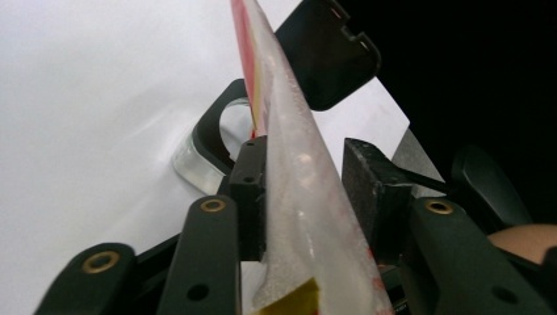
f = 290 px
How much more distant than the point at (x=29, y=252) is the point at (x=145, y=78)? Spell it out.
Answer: seven centimetres
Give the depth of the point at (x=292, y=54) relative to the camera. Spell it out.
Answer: twenty-one centimetres
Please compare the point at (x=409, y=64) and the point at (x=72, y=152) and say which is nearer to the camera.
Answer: the point at (x=72, y=152)
